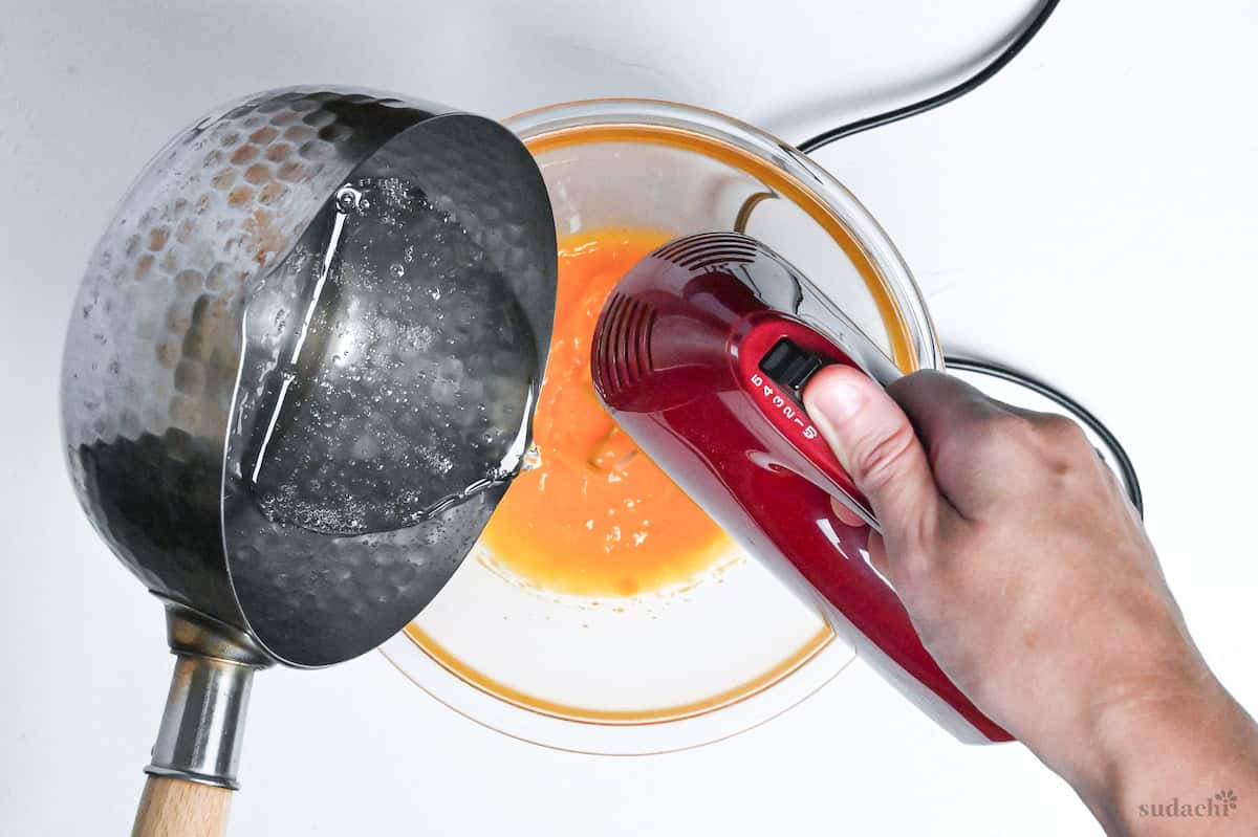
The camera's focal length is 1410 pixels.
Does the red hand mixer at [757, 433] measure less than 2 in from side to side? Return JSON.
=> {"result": false}
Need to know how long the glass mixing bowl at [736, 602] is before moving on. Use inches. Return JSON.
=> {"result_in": 9.0}
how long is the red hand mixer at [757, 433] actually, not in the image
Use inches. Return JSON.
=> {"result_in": 7.1}
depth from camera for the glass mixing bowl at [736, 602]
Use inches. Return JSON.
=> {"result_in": 20.5}
